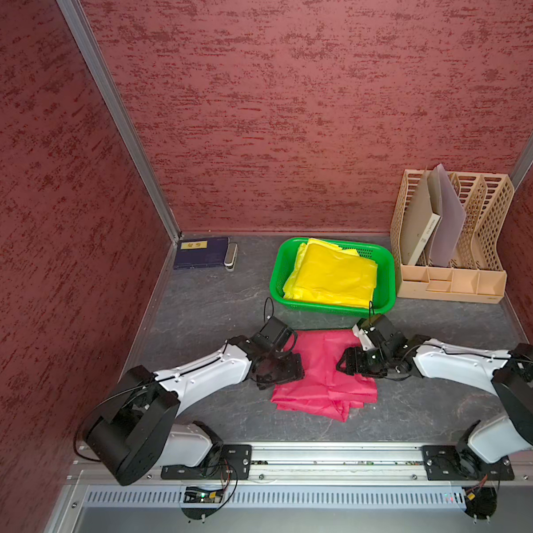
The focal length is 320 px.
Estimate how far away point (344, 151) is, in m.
0.993
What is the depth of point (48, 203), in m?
0.673
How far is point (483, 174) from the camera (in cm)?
103.9
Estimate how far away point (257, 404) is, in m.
0.836
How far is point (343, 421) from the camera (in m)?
0.808
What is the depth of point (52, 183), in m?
0.686
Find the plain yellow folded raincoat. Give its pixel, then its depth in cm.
(324, 272), 102.0 cm
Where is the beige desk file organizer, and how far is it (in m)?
(477, 274), 1.010 m
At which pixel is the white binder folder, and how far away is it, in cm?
(415, 236), 96.7 cm
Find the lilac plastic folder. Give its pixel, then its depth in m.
(452, 218), 0.950 m
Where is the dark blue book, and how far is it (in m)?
(202, 252), 1.153 m
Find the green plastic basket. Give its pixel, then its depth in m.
(375, 250), 1.065 m
